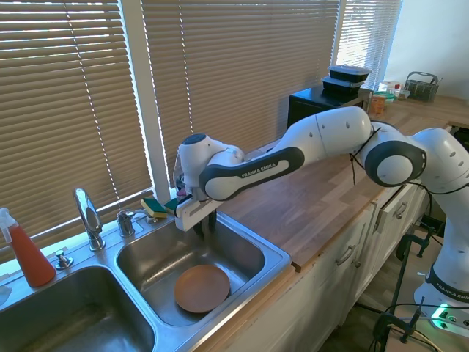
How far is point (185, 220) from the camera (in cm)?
82.8
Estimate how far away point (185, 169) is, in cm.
79.4
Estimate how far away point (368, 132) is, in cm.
66.4
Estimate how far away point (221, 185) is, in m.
0.695
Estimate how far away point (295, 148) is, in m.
0.668
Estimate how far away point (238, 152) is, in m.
0.791
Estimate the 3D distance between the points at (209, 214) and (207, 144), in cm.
26.4
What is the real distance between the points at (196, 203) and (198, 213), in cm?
3.5
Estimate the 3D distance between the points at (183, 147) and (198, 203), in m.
0.179
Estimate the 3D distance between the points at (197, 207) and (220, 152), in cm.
19.1
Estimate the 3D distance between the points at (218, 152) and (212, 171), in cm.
9.5
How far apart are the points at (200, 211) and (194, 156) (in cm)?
18.8
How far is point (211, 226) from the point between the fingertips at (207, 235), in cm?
3.7
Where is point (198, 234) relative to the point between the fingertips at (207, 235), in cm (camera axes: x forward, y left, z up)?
-3.3, 2.3, 1.1
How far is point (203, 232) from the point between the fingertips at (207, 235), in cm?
4.4
